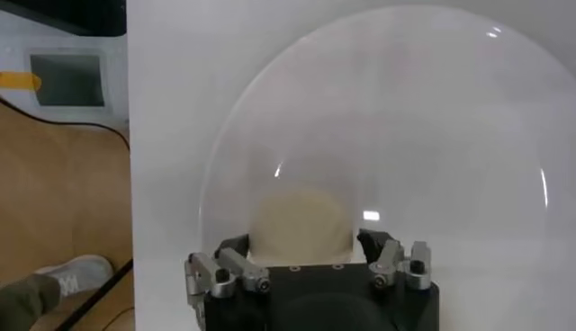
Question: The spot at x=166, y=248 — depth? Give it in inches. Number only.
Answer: 9.4

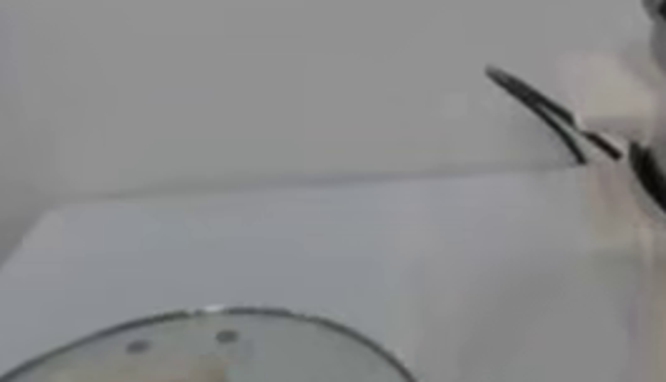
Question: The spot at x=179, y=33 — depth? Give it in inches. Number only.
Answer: 26.5

